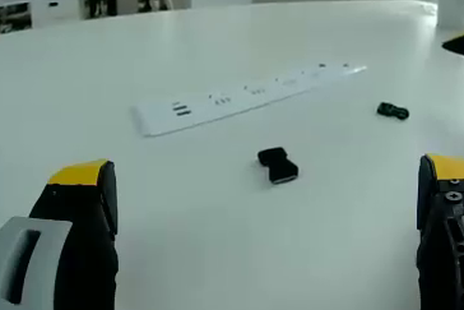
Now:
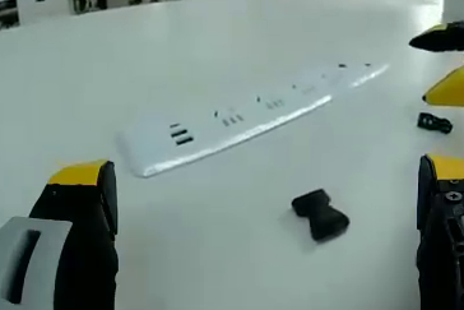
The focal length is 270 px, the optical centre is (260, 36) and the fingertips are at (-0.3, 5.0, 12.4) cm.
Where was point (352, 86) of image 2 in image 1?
[328, 81]
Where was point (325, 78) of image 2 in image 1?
[304, 74]
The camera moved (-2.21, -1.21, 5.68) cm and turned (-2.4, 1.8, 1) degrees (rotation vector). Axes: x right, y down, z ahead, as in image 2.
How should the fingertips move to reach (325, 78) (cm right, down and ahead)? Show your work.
Same point in image 1: (304, 74)
Lens distortion: small
With the camera's turn undone = (304, 74) rotated by (2.4, -1.8, -1) degrees = (296, 62)
Shift in x = 296 - 325 = -29 px
Pixels from centre = 296 - 260 = 36 px
Depth = (focal length × move right - pixels from centre × move ahead) / shift = (270 × (-2.21) - 36 × 5.68) / (-29) = (-596.7 - 204.48) / (-29) = -801.18 / (-29) = 27.6 cm
Right of the camera ≈ 6.8 cm
Down from the camera ≈ 4.4 cm
Offset = (right, down, depth) - fingertips = (6.8, 4.4, 27.6) - (-0.3, 5.0, 12.4) = (7.1, -0.6, 15.2) cm
Is that point where the fingertips would close? no
